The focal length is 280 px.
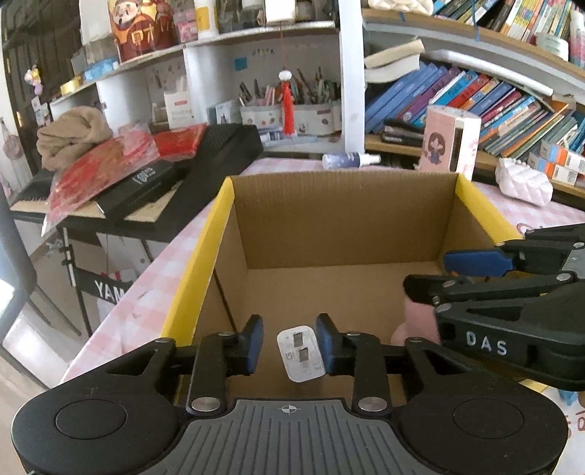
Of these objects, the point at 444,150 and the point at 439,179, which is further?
the point at 444,150

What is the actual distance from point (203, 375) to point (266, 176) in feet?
0.693

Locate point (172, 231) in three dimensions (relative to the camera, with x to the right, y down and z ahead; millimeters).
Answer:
(-189, -11, 419)

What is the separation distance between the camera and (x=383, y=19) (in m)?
0.419

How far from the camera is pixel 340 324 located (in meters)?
0.256

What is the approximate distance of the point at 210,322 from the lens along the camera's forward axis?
0.177m

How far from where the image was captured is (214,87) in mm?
709

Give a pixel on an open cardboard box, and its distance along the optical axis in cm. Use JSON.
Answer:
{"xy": [213, 248], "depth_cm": 20.0}

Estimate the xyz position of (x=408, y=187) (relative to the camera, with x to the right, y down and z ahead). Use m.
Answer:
(0.114, -0.050, 0.260)

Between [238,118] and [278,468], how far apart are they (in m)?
0.872

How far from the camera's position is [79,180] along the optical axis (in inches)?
21.71

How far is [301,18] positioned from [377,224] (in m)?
0.512

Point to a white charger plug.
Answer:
(299, 351)

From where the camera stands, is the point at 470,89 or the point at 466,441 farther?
the point at 470,89

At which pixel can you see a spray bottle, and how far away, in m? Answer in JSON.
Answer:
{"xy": [350, 159], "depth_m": 0.526}

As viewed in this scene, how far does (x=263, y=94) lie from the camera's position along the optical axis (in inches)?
28.73

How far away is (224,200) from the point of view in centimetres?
23.6

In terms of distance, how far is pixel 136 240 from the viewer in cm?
103.5

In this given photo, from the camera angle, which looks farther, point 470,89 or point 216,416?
point 470,89

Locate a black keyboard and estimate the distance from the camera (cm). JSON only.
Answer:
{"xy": [220, 153], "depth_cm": 54.1}

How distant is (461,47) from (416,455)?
28.64 inches
